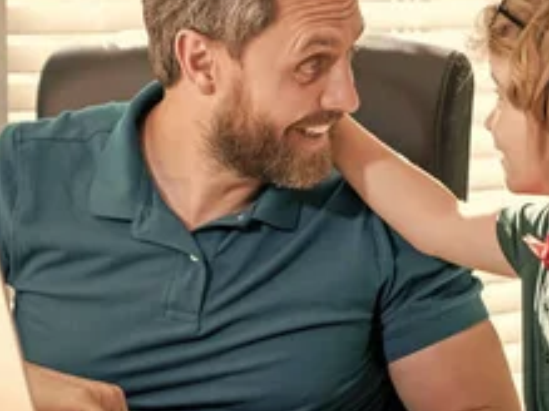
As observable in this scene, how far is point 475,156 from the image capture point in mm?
3784

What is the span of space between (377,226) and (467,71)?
214 millimetres

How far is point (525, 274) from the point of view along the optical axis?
242 centimetres

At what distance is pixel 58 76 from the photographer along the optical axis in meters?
2.77

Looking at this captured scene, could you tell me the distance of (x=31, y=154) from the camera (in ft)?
8.39

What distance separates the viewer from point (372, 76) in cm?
257

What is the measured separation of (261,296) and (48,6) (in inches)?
36.2

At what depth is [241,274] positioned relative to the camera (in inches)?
96.0

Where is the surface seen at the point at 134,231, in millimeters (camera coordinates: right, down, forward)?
(-154, 29, 2460)

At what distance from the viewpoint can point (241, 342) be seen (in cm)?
243

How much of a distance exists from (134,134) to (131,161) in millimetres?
39

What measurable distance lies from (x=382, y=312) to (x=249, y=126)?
0.25 m

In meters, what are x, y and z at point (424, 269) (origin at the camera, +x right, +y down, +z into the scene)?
(0.16, 0.07, 2.45)

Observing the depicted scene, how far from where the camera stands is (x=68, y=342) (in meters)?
2.48

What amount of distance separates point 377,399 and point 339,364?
0.31 ft

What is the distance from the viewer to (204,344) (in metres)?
2.44

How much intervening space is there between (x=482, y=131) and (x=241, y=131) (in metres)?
1.40

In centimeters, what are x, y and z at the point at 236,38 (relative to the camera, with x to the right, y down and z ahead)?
(-4, -18, 244)
